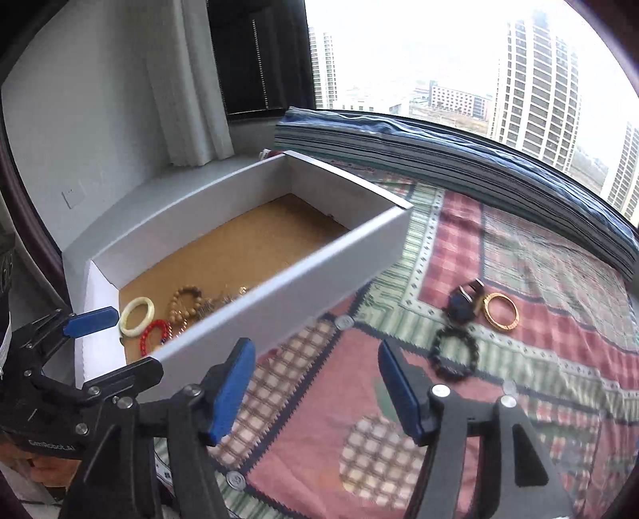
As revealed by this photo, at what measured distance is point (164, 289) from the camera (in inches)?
14.70

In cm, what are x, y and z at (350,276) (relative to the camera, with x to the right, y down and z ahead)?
(4.4, 0.0, 30.6)

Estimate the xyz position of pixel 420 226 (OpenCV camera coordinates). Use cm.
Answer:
(19.8, -9.4, 42.8)

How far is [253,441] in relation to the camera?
20.9cm

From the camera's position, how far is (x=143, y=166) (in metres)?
0.790

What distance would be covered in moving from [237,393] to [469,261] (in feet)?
1.341

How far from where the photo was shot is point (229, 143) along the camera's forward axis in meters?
0.774

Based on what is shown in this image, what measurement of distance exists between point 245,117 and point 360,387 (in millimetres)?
1006

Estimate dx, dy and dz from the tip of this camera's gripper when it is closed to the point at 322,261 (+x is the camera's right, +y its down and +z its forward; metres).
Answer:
(0.005, -0.051, 0.121)

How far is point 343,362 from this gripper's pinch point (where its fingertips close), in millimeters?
160

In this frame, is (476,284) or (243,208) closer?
(476,284)

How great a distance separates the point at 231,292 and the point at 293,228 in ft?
0.557

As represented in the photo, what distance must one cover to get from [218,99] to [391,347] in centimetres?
92.4

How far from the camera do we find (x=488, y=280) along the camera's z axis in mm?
329

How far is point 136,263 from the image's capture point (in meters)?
0.387

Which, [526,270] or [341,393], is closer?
[341,393]

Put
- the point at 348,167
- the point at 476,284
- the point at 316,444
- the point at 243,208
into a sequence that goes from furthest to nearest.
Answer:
the point at 348,167, the point at 243,208, the point at 476,284, the point at 316,444

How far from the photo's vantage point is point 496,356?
0.245m

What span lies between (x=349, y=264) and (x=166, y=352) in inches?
8.64

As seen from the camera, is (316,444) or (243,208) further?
(243,208)

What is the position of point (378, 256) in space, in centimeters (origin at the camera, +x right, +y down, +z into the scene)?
(8.5, -2.7, 32.2)

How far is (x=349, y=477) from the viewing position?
181mm

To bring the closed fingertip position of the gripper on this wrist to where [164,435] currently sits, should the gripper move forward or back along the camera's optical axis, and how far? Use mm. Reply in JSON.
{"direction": "back", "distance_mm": 70}

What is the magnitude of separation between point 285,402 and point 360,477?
11.7 centimetres

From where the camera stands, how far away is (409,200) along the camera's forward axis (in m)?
0.479

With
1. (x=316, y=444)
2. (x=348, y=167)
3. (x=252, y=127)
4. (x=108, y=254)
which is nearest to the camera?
(x=316, y=444)

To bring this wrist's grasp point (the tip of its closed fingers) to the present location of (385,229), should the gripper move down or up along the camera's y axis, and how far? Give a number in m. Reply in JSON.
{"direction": "up", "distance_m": 0.094}
